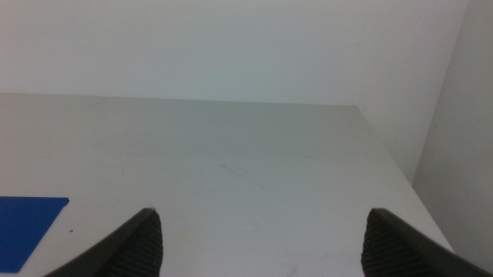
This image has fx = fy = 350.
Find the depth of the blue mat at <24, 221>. roughly 34.0 cm
